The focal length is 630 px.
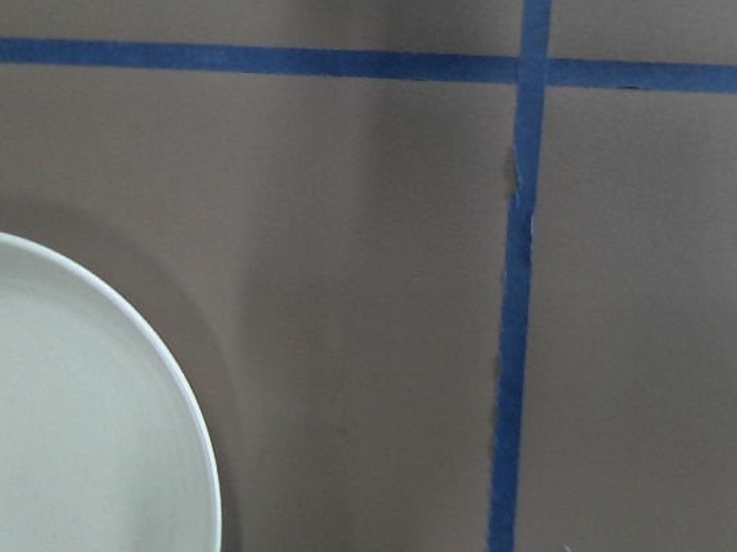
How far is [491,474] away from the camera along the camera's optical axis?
23.1cm

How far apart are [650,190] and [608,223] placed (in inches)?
0.75

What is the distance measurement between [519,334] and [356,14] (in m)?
0.133

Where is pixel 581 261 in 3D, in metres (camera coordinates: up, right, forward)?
(0.005, 0.078, 0.227)

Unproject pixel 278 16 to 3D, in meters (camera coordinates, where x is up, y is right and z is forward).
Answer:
(0.097, -0.034, 0.238)

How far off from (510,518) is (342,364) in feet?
0.279

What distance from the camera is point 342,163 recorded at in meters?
0.236

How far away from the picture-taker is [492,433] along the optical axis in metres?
0.231

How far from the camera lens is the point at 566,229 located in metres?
0.227

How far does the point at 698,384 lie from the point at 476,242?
9.5cm

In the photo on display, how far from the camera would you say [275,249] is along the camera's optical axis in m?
0.239

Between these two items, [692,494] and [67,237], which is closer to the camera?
[692,494]

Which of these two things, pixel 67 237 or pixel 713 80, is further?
pixel 67 237

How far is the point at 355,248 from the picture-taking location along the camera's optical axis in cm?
23.5

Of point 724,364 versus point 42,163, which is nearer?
point 724,364

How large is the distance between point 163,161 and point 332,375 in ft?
0.343

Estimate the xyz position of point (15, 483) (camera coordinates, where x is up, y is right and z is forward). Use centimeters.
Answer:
(-8.2, -13.9, 24.7)

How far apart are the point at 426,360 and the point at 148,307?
10.9 cm

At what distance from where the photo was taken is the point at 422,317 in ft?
0.764

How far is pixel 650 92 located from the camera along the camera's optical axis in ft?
0.735

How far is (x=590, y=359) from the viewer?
0.227m
